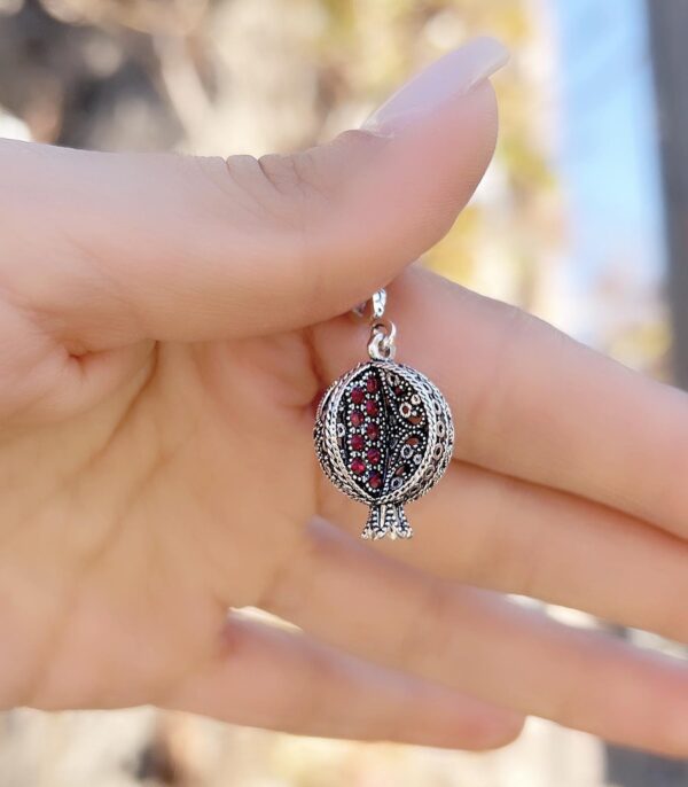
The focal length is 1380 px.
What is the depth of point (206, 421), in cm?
18.6
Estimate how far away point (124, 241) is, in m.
0.157
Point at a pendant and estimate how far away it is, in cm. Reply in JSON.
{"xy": [383, 433], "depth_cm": 17.2}
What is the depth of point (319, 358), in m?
0.178
